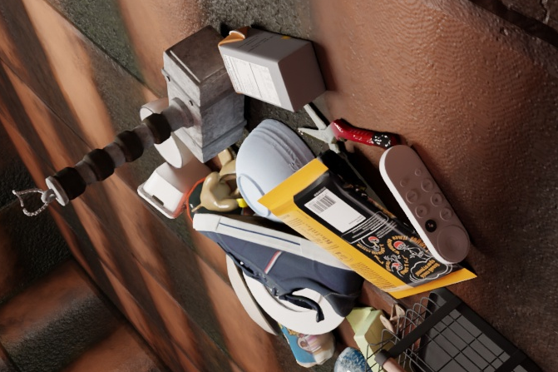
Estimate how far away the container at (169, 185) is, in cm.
129.1
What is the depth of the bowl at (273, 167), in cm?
102.2
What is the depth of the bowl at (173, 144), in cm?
122.6
